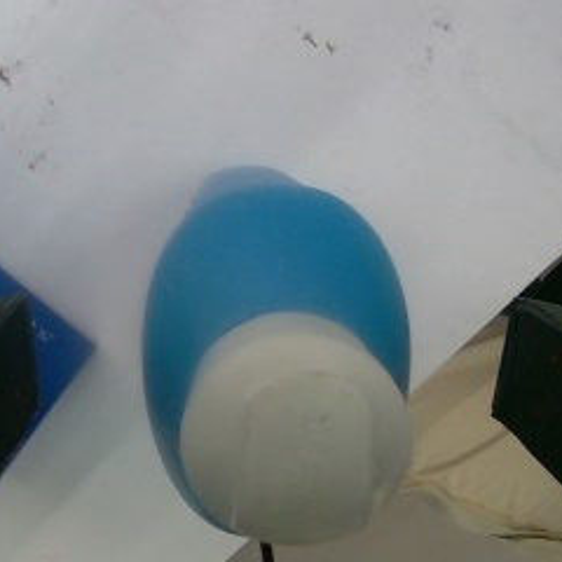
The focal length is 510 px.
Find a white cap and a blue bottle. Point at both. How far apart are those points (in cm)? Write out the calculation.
White cap: pixel (298, 439), depth ≈ 6.1 cm
Blue bottle: pixel (277, 329), depth ≈ 7.0 cm
Gap across the image ≈ 1.3 cm
Depth gap = 7.0 − 6.1 = 0.9 cm
Straight-line distance = √(gap across the image² + depth gap²) = √(1.3² + 0.9²) = 1.6 cm
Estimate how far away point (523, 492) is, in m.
0.40
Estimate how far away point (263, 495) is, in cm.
6.5
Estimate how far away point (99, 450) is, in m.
0.28
